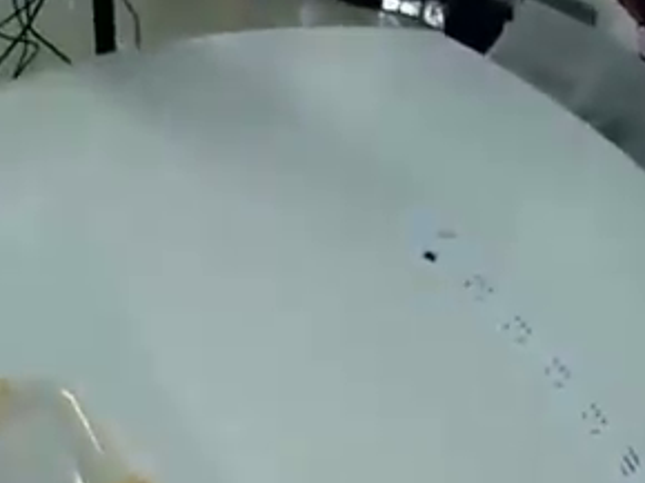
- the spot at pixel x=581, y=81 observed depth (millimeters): 983
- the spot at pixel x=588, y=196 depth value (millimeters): 516
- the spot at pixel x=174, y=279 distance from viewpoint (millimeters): 285
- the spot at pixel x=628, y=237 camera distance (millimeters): 478
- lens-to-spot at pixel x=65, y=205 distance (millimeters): 320
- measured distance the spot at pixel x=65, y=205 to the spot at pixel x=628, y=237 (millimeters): 576
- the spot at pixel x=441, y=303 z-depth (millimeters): 314
